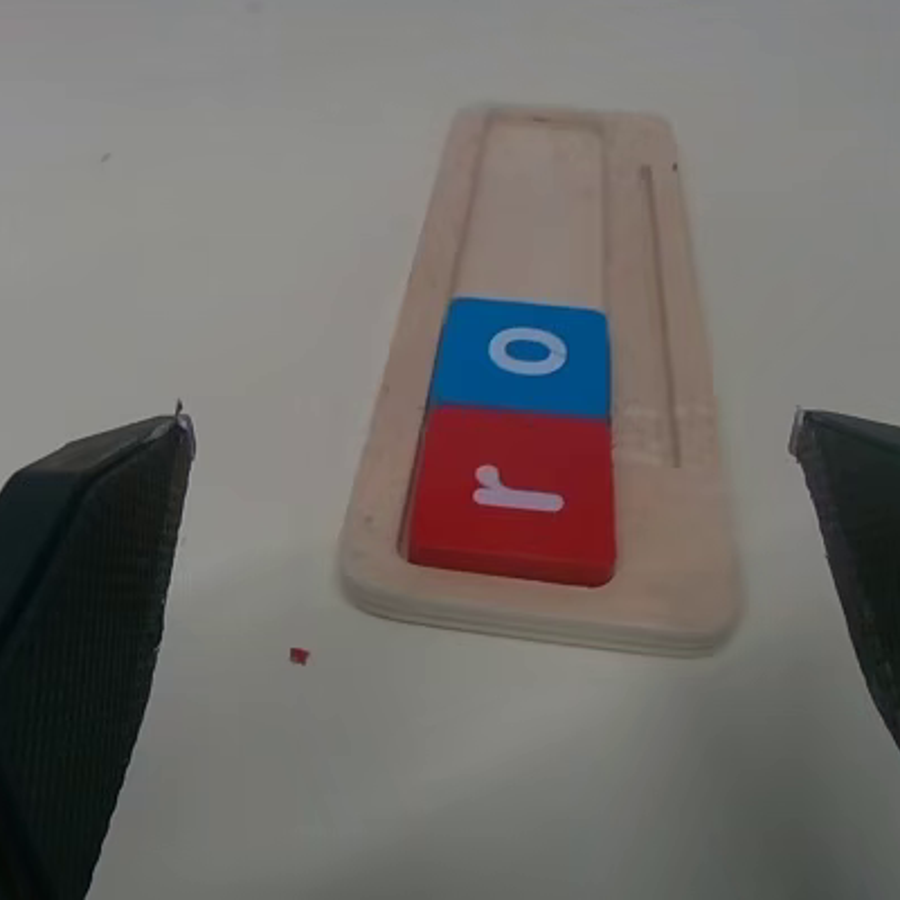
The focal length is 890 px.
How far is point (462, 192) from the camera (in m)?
0.219
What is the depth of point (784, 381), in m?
0.175
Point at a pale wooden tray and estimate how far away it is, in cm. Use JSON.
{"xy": [550, 203], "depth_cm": 22.2}
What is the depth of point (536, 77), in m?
0.283
